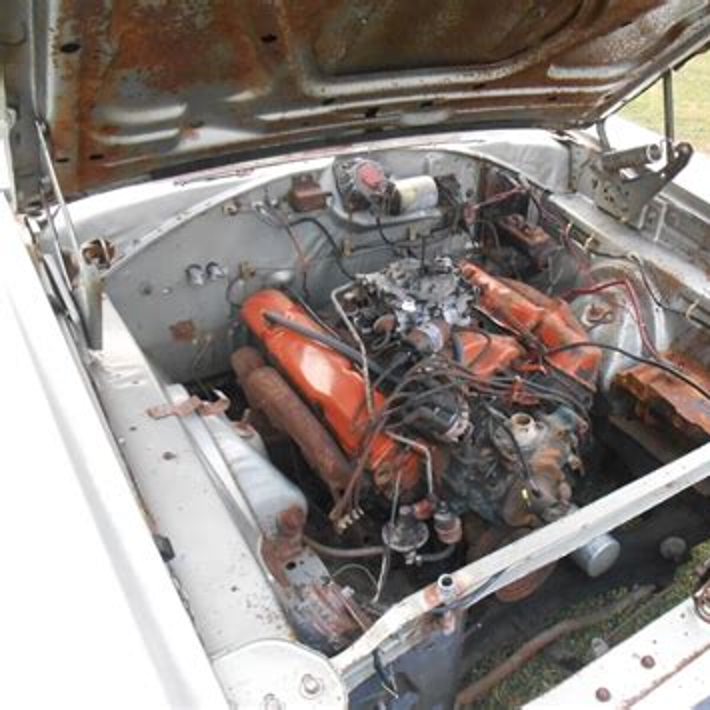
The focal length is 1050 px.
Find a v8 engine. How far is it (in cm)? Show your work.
Position in the image: (439, 401)
Endpoints: (247, 301), (615, 545)
Size in the image = sqrt((615 - 247)**2 + (545 - 301)**2) = 442 px
Actual size ~ 76.3 cm
Depth = focal length * actual size / size in the image = 1050 * 76.3 / 442 = 181.3 cm
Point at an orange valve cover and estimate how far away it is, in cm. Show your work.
Position in the image: (329, 385)
Endpoints: (253, 295), (413, 487)
Size in the image = sqrt((413 - 253)**2 + (487 - 295)**2) = 250 px
Actual size ~ 43.1 cm
Depth = focal length * actual size / size in the image = 1050 * 43.1 / 250 = 181.0 cm
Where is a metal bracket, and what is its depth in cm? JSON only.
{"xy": [577, 531], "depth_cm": 143.4}
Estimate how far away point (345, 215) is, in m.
2.136
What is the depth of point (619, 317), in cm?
211.0
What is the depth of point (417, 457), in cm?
176.6
